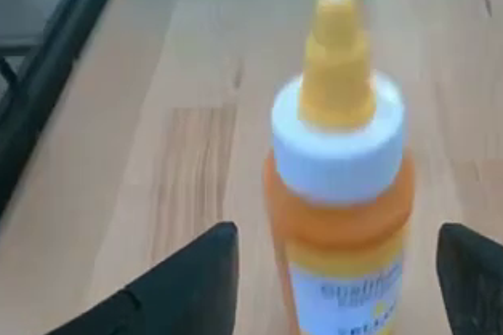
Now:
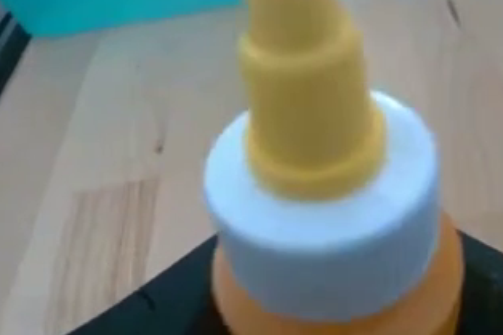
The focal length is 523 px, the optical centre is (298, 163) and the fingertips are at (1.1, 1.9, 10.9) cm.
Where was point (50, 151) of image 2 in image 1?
[144, 75]
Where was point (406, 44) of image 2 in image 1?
[444, 23]
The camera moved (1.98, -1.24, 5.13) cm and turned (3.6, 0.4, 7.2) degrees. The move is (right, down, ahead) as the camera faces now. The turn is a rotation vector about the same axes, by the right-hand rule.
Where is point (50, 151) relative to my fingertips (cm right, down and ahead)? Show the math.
Same point in image 1: (144, 75)
Lens distortion: small
Without the rotation = (144, 75) rotated by (-3.6, -0.4, -7.2) degrees = (133, 128)
Disparity in x = 133 - 50 = 83 px
Pixels from centre = 133 - 298 = -165 px
Depth = (focal length * move right - pixels from centre * move ahead) / disparity = (523 * 1.98 - (-165) * 5.13) / 83 = (1035.54 - (-846.45)) / 83 = 1881.99 / 83 = 22.7 cm
Right of the camera = (x - centre x) * depth / focal length = (50 - 298) * 22.7 / 523 = -10.8 cm
Down from the camera = (y - centre y) * depth / focal length = (151 - 163) * 22.7 / 523 = -0.5 cm
From the fingertips = (right, down, depth) - fingertips = (-10.8, -0.5, 22.7) - (1.1, 1.9, 10.9) = (-11.9, -2.4, 11.8) cm
If I closed now, would that point be between the fingertips? no
